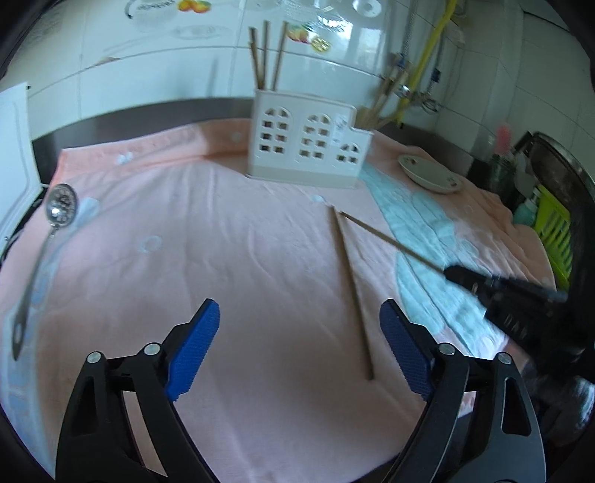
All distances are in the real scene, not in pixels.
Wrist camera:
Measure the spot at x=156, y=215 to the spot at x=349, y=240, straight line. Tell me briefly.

approx 24.1 centimeters

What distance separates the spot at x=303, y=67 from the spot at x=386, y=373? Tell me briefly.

~52.4 centimeters

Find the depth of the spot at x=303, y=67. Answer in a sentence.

I'd estimate 38.0 centimeters.

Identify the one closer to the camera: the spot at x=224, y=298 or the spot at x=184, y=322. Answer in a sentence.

It's the spot at x=184, y=322.

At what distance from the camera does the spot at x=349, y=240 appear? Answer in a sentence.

I'd say 27.4 centimeters.

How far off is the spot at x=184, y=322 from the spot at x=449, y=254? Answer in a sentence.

I get 35.3 centimeters.

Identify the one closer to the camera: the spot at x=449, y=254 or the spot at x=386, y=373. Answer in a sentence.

The spot at x=386, y=373 is in front.

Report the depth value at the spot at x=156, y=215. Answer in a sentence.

That's 24.3 centimeters.

